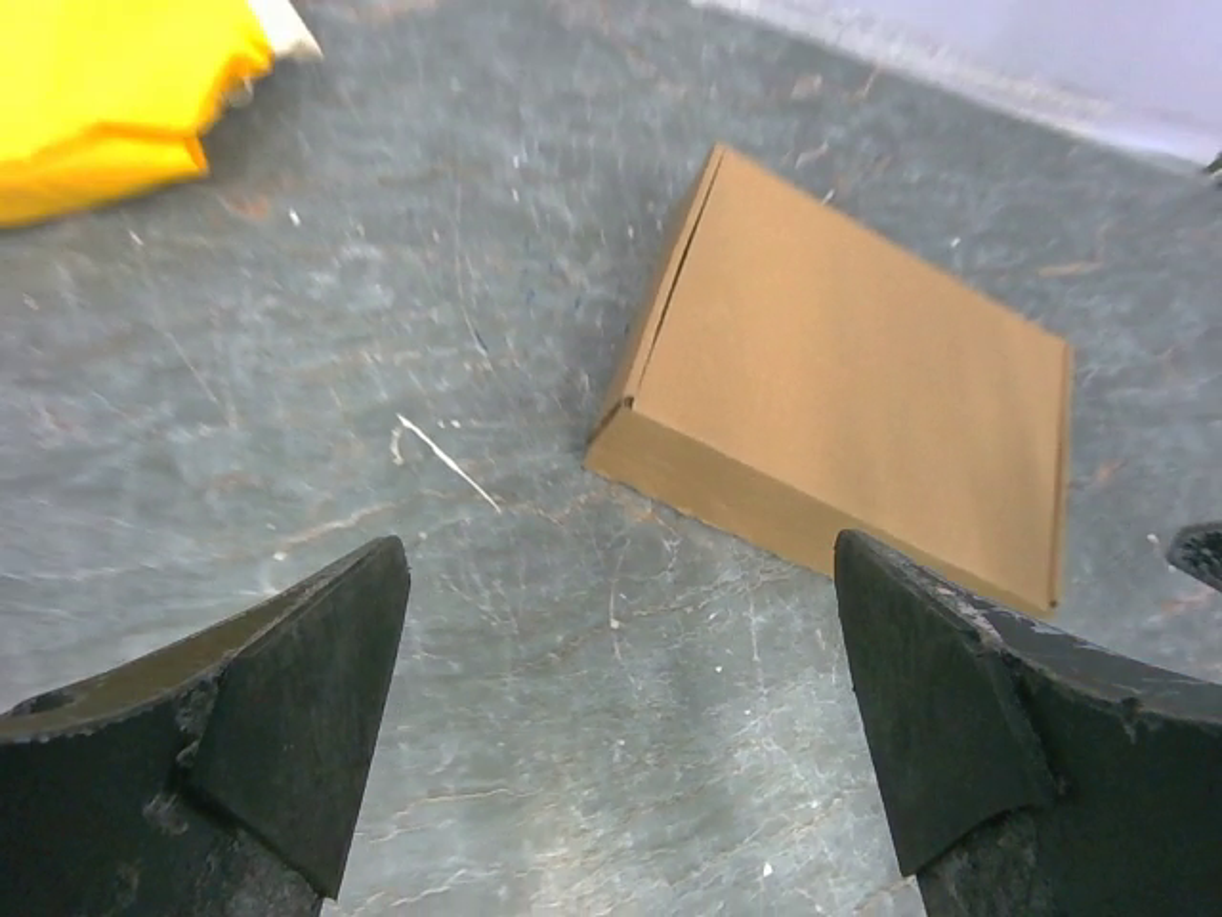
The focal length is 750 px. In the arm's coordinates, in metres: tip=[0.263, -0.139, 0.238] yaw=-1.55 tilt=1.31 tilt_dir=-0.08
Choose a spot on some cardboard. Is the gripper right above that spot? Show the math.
Cardboard: pixel (812, 386)
Where the gripper would land: (448, 681)
Offset right in the picture ≈ 0.163 m
Offset up in the picture ≈ 0.144 m
Picture right, in the arm's axes = (cos(yaw), sin(yaw)) = (cos(-1.55), sin(-1.55)) = (0.021, -1.000)
Picture up, in the arm's axes = (-sin(yaw), cos(yaw)) = (1.000, 0.021)
Move = offset right × picture right + offset up × picture up = 0.163 × (0.021, -1.000) + 0.144 × (1.000, 0.021) = (0.147, -0.160) m
New position = tip + move = (0.263, -0.139) + (0.147, -0.160) = (0.410, -0.299) m
Distance to move = √(0.147² + (-0.160)²) = 0.217 m
Lined up (within 0.02 m)? 0.217 ≥ 0.02, so no
